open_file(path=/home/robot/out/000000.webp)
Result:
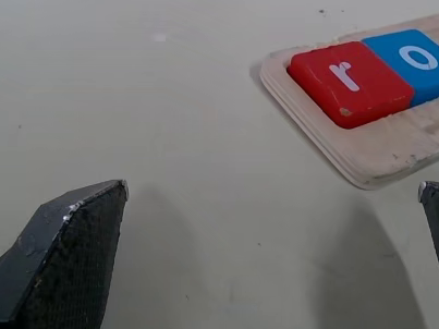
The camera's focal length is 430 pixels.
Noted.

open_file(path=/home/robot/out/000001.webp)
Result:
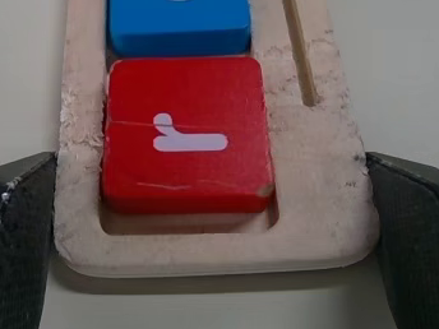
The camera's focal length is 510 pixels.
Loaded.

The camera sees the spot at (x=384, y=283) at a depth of 0.097 metres.
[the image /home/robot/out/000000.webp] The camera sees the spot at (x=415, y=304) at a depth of 0.100 metres.
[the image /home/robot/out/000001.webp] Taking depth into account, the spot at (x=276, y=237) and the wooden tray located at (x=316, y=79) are 0.037 metres apart.
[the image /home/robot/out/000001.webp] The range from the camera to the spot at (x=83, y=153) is 0.097 metres.
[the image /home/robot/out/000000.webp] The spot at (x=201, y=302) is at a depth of 0.096 metres.
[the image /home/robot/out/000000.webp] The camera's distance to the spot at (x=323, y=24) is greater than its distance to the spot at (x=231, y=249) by 0.070 metres.
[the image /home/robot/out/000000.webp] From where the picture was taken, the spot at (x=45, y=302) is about 0.063 metres away.
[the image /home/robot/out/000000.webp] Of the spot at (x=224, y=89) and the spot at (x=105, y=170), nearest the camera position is the spot at (x=105, y=170).
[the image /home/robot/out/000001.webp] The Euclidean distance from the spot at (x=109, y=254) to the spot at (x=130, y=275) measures 0.006 metres.
